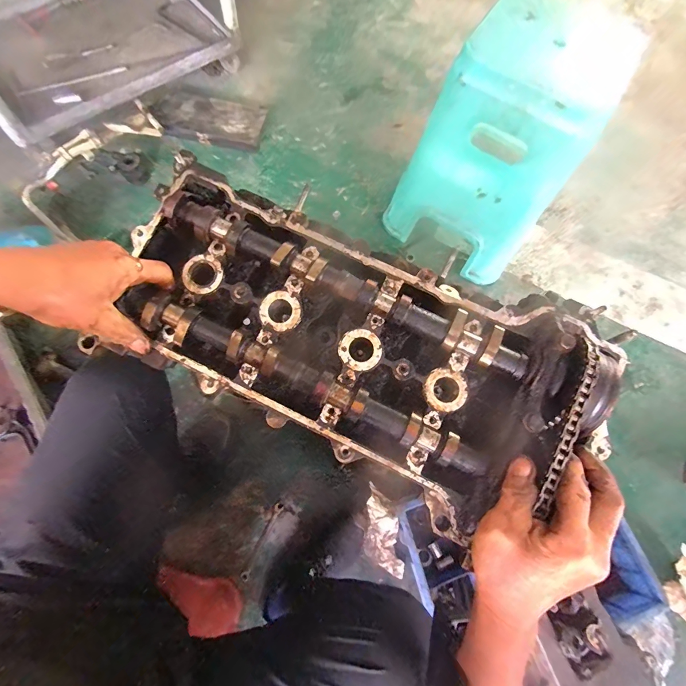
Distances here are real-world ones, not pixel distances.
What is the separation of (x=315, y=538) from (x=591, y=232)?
1.12 m

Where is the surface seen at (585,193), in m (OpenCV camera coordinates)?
(0.758, -0.466, 1.092)

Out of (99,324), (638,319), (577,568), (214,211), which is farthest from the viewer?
(638,319)

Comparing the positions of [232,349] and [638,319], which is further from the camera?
[638,319]

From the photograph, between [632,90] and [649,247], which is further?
[632,90]

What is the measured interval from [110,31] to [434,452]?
4.744 ft

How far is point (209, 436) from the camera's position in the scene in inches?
31.75

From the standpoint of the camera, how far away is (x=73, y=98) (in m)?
0.91

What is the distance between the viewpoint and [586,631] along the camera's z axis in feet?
1.86

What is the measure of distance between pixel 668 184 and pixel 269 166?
1.28m

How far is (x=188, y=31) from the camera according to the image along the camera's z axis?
1.03m

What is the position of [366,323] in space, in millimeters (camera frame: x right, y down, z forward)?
(23, -19, 338)

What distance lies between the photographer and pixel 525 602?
0.832 ft

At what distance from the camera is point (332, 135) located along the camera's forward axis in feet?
3.72

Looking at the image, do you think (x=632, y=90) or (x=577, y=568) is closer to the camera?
(x=577, y=568)

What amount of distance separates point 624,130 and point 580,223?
416 millimetres

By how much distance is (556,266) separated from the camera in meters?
1.02

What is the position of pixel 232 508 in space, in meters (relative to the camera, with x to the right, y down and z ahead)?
(-0.241, 0.359, 0.759)

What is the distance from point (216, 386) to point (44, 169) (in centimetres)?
93.6

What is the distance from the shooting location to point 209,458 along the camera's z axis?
2.605 ft

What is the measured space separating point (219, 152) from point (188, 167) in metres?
0.82

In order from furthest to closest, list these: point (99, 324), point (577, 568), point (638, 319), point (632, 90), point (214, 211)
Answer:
point (632, 90) > point (638, 319) > point (214, 211) > point (99, 324) > point (577, 568)

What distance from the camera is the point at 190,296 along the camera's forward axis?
34.6 centimetres
